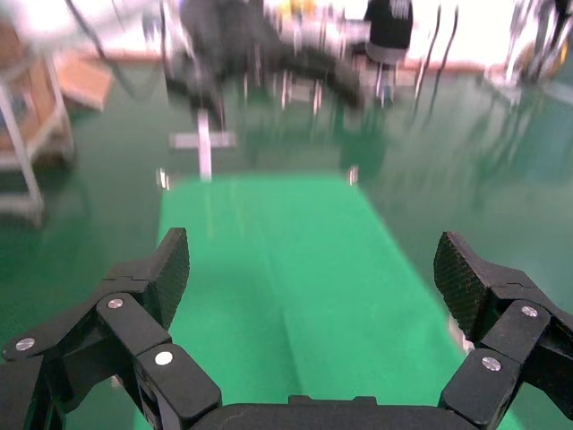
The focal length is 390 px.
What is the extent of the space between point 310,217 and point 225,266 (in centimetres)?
24.9

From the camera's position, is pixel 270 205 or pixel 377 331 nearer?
pixel 377 331

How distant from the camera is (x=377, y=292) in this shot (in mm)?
756

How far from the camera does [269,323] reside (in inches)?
27.81

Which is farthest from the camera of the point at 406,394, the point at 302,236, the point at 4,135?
the point at 4,135

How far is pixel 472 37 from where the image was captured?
2877 millimetres

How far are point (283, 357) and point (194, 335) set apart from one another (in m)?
0.16

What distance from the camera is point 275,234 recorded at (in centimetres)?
90.5

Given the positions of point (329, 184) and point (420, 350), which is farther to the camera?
point (329, 184)

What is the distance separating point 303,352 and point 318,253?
0.25 meters

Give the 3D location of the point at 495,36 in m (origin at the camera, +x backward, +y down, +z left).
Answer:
(-2.893, -1.335, -1.562)

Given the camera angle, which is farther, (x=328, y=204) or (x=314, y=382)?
(x=328, y=204)

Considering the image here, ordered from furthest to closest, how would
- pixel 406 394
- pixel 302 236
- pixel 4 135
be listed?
pixel 4 135
pixel 302 236
pixel 406 394

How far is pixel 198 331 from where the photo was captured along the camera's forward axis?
2.280 ft

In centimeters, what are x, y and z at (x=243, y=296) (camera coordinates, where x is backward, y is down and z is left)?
(-75.8, 15.9, 8.4)

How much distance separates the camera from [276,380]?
61.6 centimetres

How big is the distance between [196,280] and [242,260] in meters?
0.10

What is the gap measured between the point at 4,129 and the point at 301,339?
1.30 meters

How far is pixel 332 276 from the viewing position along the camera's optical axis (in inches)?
31.30

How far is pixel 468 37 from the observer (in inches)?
113.10

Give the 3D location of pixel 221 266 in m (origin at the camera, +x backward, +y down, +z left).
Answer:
(-0.824, 0.109, 0.137)

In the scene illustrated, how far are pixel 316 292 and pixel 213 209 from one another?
0.37 meters

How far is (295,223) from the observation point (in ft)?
3.07
